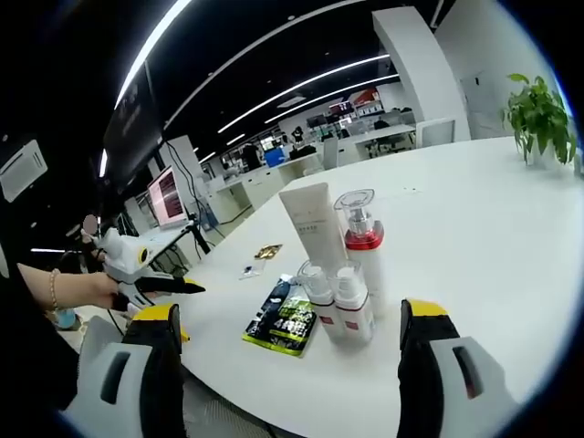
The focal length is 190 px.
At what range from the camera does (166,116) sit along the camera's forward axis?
9.990 feet

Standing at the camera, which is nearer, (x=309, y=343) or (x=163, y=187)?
(x=309, y=343)

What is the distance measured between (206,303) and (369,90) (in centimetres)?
643.4

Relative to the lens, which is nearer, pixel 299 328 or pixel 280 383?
pixel 280 383

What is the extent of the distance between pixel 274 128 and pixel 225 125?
1488 millimetres

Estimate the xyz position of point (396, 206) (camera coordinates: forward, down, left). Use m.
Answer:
(0.458, -0.035, -0.284)

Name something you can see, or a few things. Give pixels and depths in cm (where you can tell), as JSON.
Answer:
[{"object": "flat green packet", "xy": [284, 320], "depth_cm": 27.8}, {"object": "white table", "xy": [474, 229]}]

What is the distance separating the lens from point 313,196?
19.4cm

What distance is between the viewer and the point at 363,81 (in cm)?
433.1

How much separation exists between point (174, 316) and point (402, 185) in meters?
0.664

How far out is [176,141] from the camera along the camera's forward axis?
4.121 m

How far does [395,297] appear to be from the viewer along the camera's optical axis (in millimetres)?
233

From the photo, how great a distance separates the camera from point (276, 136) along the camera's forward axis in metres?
5.551

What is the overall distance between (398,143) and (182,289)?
365.5 centimetres

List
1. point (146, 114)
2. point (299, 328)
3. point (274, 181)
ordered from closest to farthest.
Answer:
point (299, 328) → point (146, 114) → point (274, 181)

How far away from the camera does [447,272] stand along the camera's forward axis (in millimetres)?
214

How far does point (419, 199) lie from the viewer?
43.5 centimetres

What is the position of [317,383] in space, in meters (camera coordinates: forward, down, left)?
(0.165, 0.193, -0.032)
